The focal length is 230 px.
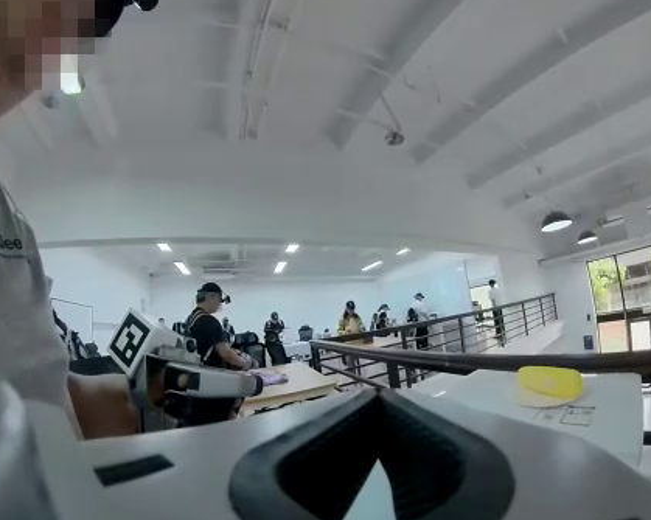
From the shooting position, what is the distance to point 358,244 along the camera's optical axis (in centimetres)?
302.2

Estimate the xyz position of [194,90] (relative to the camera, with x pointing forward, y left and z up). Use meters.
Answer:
(2.099, 1.428, 1.720)

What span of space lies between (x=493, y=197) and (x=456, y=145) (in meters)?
2.205

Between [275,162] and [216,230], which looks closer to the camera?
[216,230]

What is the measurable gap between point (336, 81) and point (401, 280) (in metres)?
5.371

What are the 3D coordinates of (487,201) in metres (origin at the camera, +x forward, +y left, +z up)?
(4.334, -3.523, 1.379)

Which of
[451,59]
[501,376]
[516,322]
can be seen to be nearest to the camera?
[501,376]

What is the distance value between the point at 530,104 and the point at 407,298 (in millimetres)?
5317

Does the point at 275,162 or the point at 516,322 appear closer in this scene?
the point at 275,162

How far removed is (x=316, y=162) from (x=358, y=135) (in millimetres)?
673

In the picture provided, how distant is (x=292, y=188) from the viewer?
2890 millimetres

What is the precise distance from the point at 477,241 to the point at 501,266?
4.296 ft

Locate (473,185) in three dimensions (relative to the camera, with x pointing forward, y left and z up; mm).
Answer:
(4049, -2938, 1584)

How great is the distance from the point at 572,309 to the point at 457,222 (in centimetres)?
531.5

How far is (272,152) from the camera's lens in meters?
2.892

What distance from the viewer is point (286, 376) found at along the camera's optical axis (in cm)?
198.9

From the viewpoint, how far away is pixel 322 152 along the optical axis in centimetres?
314.4

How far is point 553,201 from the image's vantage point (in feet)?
12.798

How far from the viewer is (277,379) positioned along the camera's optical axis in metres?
1.794

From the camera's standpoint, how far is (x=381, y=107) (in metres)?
2.580

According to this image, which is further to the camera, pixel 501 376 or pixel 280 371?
pixel 280 371

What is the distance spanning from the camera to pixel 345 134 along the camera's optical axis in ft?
9.549

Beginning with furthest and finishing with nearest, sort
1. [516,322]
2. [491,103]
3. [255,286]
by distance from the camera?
[255,286], [516,322], [491,103]
